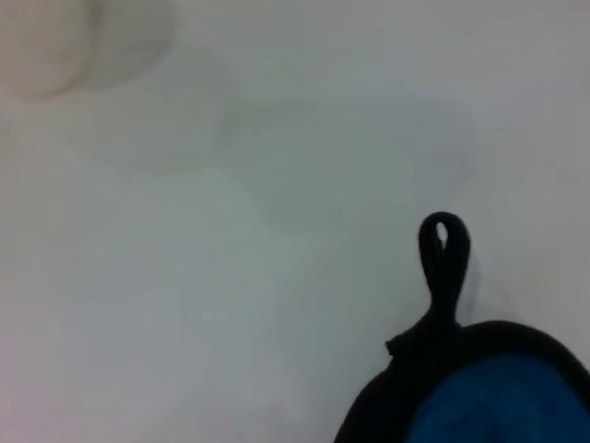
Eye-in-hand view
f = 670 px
lens-to-white table at (140, 322) distance: 22.2 centimeters
pixel (144, 350) depth from viewpoint: 21.8 centimeters
Euclidean distance the white table at (140, 322) to pixel (418, 228): 10.2 centimeters
